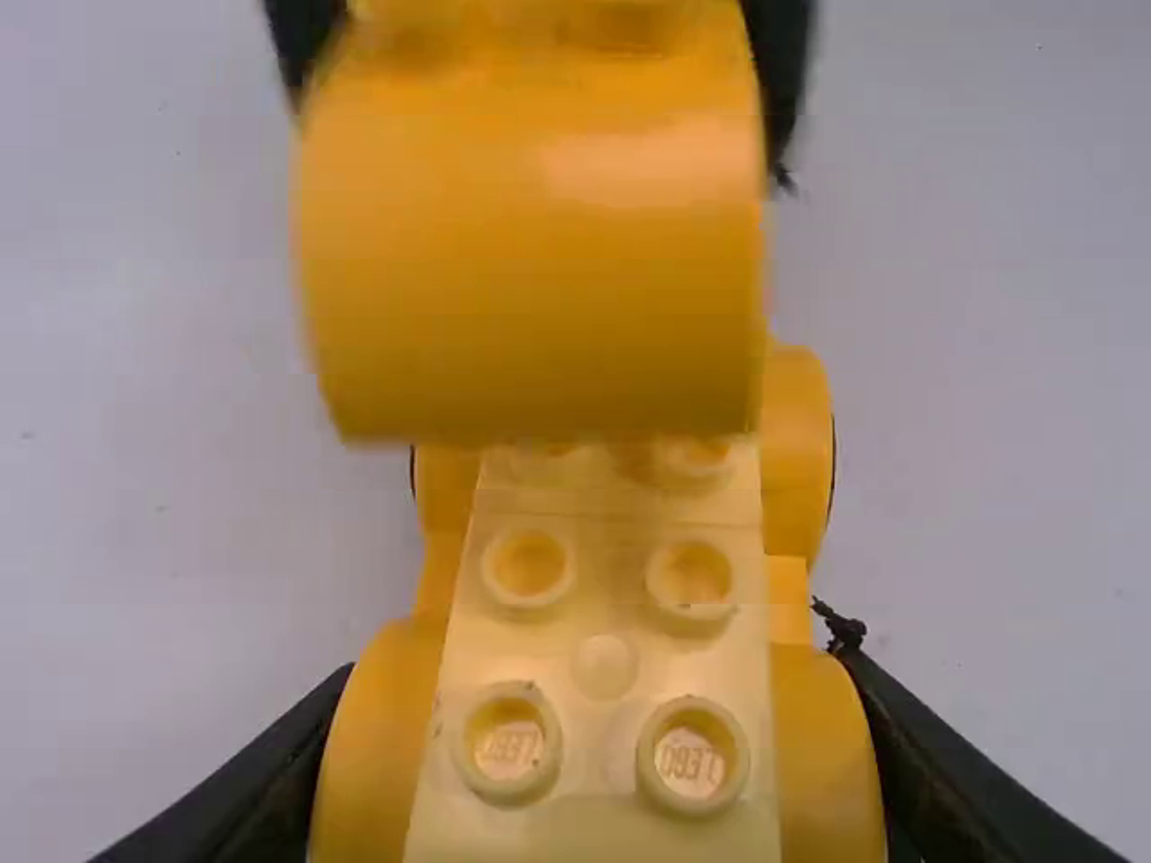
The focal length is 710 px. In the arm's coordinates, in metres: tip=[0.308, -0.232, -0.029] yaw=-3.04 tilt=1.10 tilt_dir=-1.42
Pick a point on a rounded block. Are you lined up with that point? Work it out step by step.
Rounded block: pixel (540, 252)
Going straight down, the gripper lands at: (594, 693)
Error right in the image ≈ 0.003 m
Error up in the image ≈ 0.009 m
Image right, in the arm's axes = (cos(yaw), sin(yaw)) = (cos(-3.04), sin(-3.04)) = (-0.995, -0.101)
Image up, in the arm's axes = (-sin(yaw), cos(yaw)) = (0.101, -0.995)
Move = error right × image right + error up × image up = 0.003 × (-0.995, -0.101) + 0.009 × (0.101, -0.995) = (-0.002, -0.009) m
Goal = tip + move = (0.308, -0.232) + (-0.002, -0.009) = (0.306, -0.241) m
Distance to move = √((-0.002)² + (-0.009)²) = 0.009 m
Lined up (within 0.02 m)? 0.009 < 0.02, so yes
